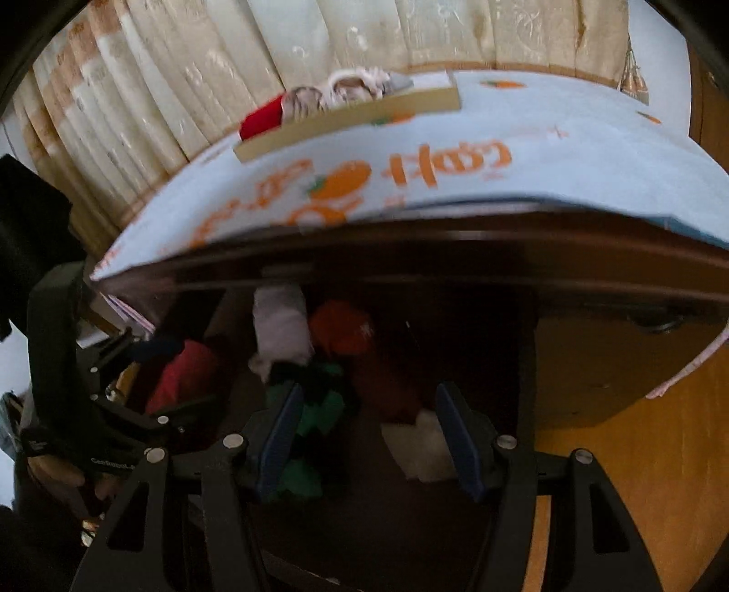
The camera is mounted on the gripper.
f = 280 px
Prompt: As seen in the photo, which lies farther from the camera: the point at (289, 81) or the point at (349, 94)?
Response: The point at (289, 81)

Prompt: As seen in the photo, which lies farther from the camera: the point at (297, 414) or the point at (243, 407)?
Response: The point at (243, 407)

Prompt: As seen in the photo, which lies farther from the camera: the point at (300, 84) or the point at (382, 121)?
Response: The point at (300, 84)

